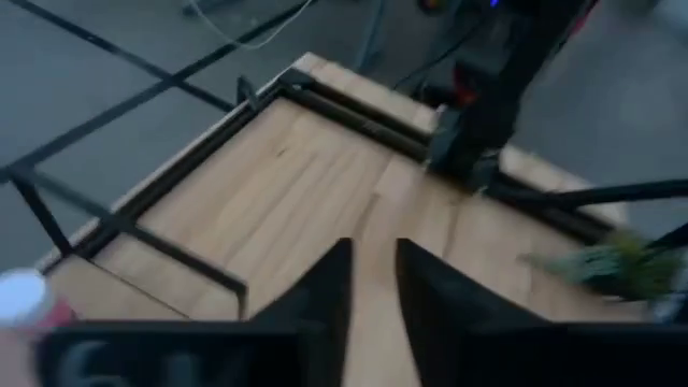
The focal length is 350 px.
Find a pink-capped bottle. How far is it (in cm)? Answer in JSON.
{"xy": [34, 311], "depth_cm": 25.3}
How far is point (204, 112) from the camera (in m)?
1.817
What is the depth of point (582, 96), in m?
2.852
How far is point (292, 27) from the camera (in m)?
2.599
